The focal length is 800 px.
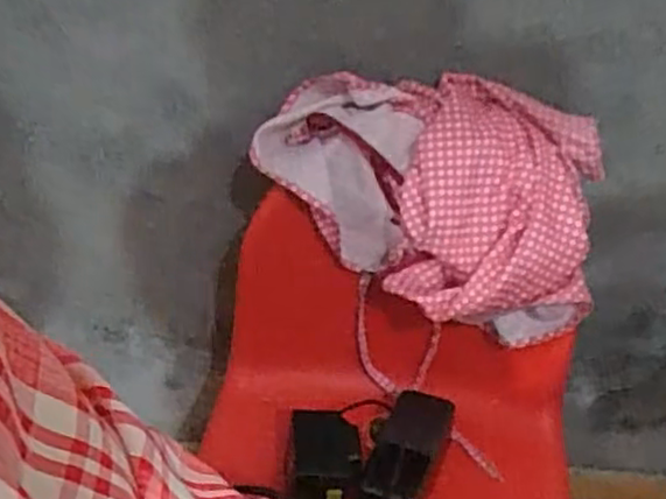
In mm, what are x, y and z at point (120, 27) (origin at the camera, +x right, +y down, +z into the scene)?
(-193, -202, 727)

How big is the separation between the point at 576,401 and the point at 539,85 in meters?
0.444

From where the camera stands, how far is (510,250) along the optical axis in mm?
677

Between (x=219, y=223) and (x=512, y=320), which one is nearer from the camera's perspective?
(x=512, y=320)

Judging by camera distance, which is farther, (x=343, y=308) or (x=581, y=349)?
(x=581, y=349)

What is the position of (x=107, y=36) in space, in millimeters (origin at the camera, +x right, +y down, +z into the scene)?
(-207, -196, 736)

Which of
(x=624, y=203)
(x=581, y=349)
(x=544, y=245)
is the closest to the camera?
(x=544, y=245)

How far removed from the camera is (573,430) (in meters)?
1.072

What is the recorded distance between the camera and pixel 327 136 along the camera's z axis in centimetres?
71.9

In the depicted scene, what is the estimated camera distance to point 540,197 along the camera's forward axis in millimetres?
687

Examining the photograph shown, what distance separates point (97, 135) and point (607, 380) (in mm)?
671

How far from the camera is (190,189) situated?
855 mm

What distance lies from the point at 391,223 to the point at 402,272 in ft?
0.148

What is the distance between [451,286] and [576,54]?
0.261 meters

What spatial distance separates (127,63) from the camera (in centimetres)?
75.5

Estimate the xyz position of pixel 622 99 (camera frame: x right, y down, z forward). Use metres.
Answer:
(0.284, -0.147, 0.791)

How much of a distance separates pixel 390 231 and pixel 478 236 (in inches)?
3.26

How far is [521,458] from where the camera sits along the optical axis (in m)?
0.781

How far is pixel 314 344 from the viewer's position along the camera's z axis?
2.673 ft

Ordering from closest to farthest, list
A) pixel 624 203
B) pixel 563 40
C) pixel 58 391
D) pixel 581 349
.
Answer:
pixel 58 391 → pixel 563 40 → pixel 624 203 → pixel 581 349

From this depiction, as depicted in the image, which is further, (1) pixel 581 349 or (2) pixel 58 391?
(1) pixel 581 349

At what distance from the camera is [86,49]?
0.749 metres

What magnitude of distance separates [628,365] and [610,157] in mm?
291
